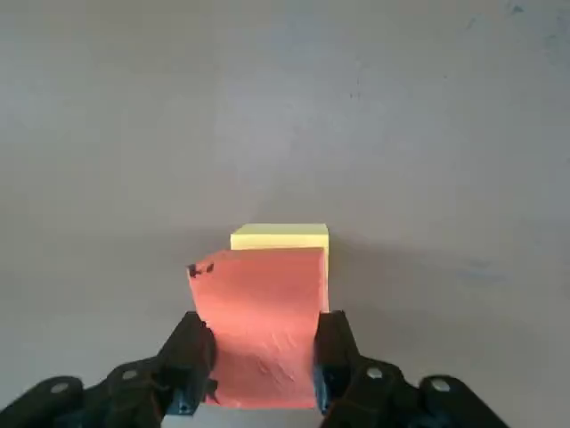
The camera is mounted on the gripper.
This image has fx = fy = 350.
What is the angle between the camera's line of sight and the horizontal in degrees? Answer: 83°.
